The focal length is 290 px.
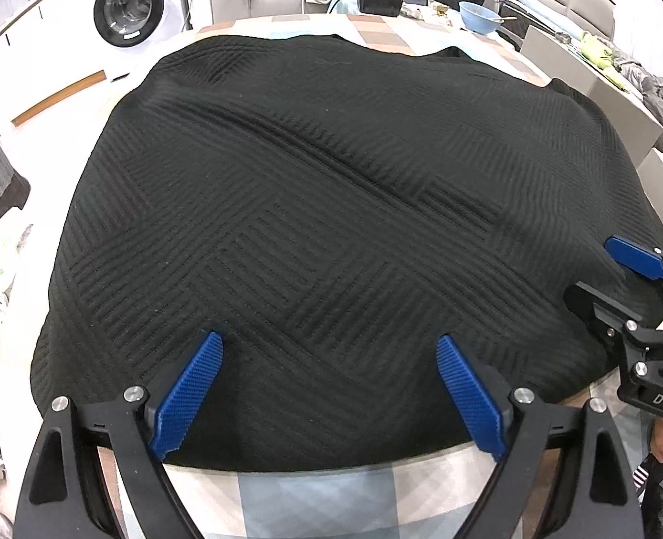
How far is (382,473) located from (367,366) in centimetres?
5.1

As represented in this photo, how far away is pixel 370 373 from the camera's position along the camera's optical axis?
0.381 feet

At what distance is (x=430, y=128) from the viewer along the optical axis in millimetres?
195

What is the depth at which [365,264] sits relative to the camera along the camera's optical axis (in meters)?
0.139

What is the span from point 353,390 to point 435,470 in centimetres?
5.8

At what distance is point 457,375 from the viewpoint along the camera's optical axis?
3.61 inches

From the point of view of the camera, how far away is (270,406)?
0.108m

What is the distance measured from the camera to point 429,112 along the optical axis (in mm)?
209

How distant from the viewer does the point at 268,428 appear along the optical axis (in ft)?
0.340

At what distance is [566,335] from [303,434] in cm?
14.6

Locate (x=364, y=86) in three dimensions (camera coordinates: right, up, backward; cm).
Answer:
(3.0, 16.1, -22.3)

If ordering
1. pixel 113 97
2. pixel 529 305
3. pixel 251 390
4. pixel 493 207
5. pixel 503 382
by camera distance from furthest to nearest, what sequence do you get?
pixel 113 97 > pixel 493 207 > pixel 529 305 > pixel 251 390 > pixel 503 382

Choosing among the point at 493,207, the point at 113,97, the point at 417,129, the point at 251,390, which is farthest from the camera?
the point at 113,97

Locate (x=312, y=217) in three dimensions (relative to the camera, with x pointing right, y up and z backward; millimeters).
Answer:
(-10, 26, -149)

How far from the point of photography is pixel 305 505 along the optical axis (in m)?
0.096

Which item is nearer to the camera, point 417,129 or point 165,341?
point 165,341

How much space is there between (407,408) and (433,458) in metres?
0.032

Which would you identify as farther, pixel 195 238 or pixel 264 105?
pixel 264 105

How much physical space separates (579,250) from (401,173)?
13.5 cm

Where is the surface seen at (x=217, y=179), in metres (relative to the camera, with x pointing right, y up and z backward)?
(-0.066, 0.052, -0.157)

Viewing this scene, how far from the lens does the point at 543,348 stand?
0.395ft

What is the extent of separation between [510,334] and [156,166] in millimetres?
228

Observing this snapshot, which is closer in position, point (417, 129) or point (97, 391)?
point (97, 391)
